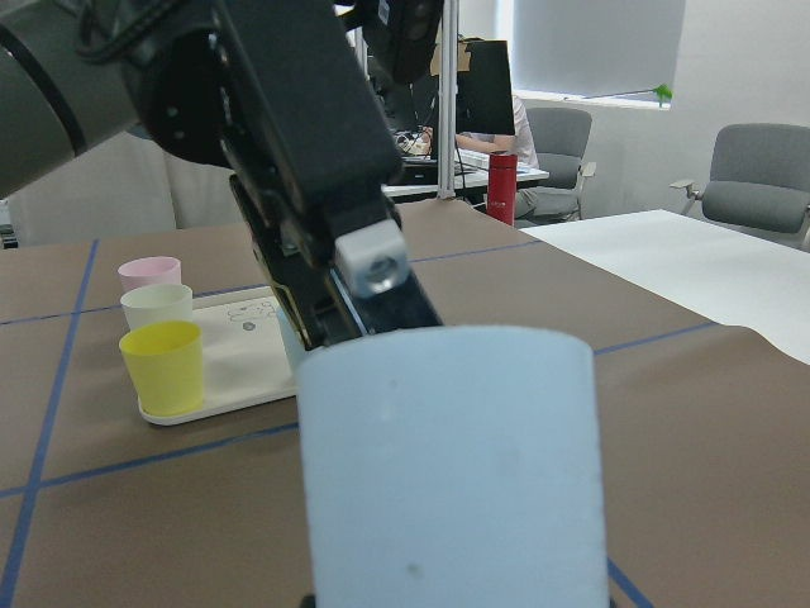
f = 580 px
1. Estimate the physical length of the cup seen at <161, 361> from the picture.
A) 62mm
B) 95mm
B)
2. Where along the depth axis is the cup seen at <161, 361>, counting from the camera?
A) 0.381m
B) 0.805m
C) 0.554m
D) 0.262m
C)
